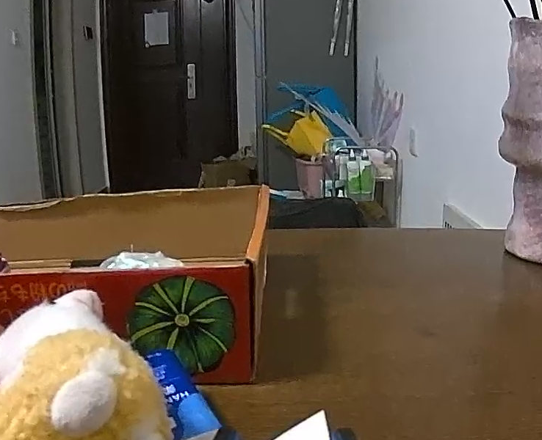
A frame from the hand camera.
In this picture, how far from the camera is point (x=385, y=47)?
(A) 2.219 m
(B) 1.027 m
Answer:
(A) 2.219 m
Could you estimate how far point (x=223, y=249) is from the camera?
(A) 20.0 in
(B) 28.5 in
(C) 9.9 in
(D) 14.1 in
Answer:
(A) 20.0 in
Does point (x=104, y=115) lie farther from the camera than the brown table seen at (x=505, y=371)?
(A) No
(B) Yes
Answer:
(B) Yes
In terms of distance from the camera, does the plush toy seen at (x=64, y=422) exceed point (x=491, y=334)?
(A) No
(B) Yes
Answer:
(A) No
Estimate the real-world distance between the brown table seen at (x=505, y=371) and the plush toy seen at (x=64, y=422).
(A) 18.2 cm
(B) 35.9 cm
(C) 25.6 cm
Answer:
(C) 25.6 cm
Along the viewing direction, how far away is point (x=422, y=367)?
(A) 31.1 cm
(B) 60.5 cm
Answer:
(A) 31.1 cm
